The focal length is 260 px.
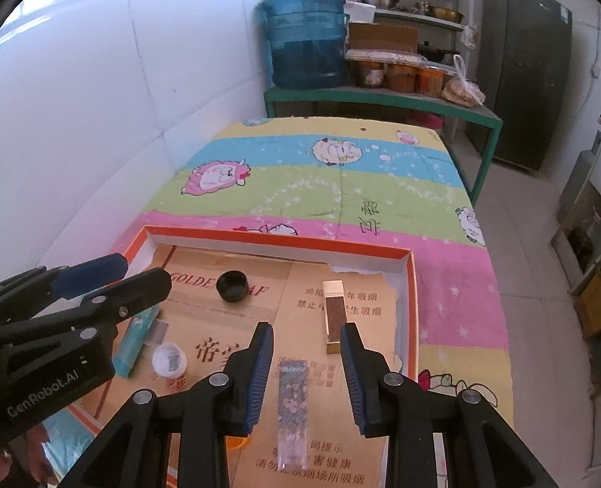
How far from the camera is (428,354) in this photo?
0.182 metres

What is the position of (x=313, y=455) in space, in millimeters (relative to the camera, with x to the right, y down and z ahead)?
(8, 146, 137)

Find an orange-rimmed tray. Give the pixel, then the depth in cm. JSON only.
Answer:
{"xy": [410, 294], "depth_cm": 19.5}

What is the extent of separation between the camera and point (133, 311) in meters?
0.103

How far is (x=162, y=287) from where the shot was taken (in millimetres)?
125

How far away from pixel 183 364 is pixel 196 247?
0.138 m

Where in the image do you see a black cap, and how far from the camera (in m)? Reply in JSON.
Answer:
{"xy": [233, 286], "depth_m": 0.237}

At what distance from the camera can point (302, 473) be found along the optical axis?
0.128 m

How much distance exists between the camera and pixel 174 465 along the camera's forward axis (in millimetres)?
128

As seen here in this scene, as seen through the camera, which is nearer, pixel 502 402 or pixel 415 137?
pixel 502 402

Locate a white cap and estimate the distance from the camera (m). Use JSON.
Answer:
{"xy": [169, 360], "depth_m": 0.184}

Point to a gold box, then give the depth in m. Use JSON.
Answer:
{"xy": [334, 315], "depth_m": 0.193}

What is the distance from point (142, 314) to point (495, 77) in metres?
1.996

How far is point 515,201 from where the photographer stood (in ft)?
3.708

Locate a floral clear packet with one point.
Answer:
[292,407]

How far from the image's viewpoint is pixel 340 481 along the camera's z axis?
0.121m

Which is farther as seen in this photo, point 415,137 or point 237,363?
point 415,137

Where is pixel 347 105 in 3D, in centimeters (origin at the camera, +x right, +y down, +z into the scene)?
(22.2, -68.3, 113.3)

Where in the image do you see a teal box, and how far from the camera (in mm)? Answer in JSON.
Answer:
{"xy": [134, 340], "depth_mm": 193}

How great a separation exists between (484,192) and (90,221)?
5.372ft

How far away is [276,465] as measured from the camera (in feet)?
0.434

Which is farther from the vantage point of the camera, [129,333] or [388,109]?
[388,109]

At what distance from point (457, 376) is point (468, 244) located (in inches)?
6.40
